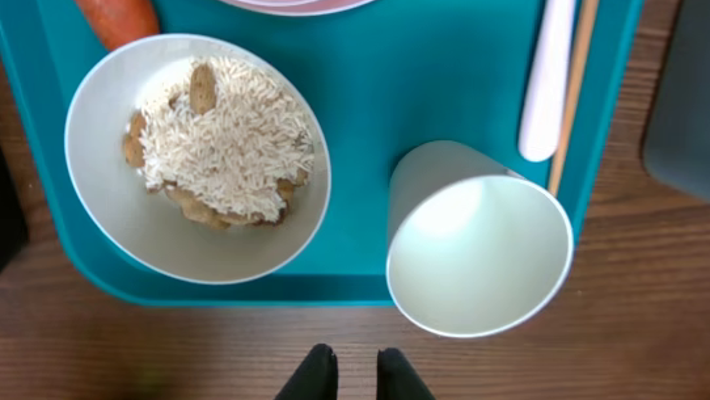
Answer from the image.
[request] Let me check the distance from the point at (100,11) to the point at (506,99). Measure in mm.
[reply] The distance is about 198 mm.
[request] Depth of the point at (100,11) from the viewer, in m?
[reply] Somewhere near 0.184 m.
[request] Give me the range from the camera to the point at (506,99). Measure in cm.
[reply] 23.1 cm.
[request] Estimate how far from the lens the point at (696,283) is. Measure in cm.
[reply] Maybe 28.4 cm.
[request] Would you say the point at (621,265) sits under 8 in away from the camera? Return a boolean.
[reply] false
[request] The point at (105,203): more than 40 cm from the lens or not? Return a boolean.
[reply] false
